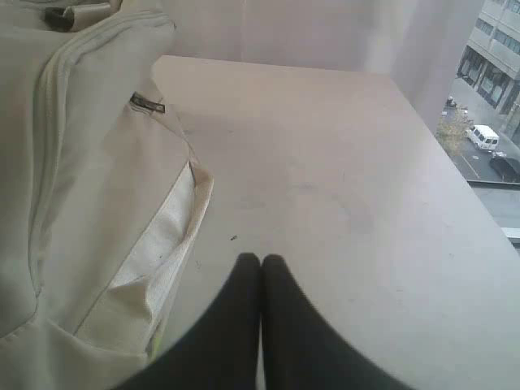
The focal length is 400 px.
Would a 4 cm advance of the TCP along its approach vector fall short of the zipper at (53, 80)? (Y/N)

Y

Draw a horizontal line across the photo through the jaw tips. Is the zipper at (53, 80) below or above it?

above

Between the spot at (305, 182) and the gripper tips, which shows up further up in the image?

the spot at (305, 182)

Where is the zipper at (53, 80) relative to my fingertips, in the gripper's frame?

left: 3.4 in, up: 2.0 in and forward: 2.9 in

